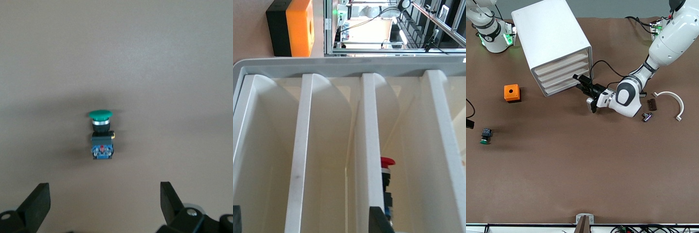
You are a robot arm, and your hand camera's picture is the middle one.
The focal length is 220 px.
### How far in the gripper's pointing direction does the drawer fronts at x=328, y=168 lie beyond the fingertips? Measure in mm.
329

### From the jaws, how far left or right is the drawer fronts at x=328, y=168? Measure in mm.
right: 32

